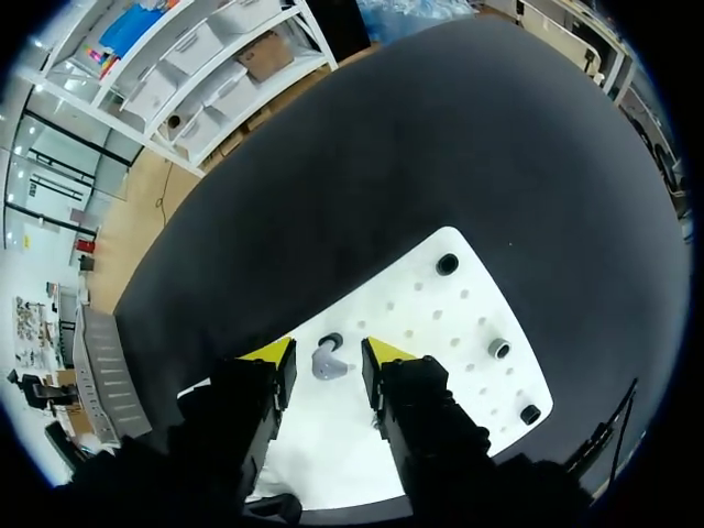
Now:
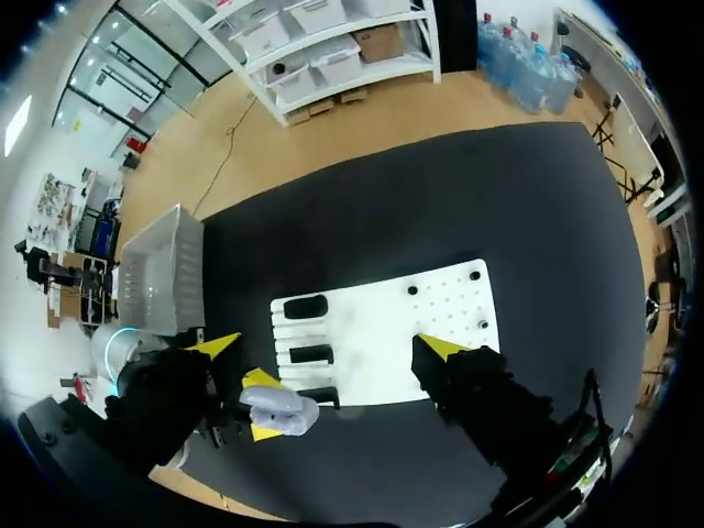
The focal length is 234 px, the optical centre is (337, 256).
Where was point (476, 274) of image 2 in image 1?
[449, 260]
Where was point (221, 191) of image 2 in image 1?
hidden
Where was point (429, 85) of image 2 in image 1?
[328, 76]
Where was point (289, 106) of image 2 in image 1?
[201, 155]
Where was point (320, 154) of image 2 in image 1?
hidden
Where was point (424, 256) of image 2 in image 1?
[333, 268]
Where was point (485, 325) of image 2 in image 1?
[505, 348]
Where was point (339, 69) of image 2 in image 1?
[233, 99]
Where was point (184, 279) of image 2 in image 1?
[109, 385]
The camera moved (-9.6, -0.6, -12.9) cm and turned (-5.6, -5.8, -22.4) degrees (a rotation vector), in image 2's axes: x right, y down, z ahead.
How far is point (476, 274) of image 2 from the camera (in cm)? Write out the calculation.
In image 1: (449, 260)
Lens distortion: too large to triangulate
Depth ≈ 24.0 cm
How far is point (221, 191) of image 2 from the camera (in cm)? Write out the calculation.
In image 1: hidden, so can't triangulate
Depth ≈ 158.2 cm
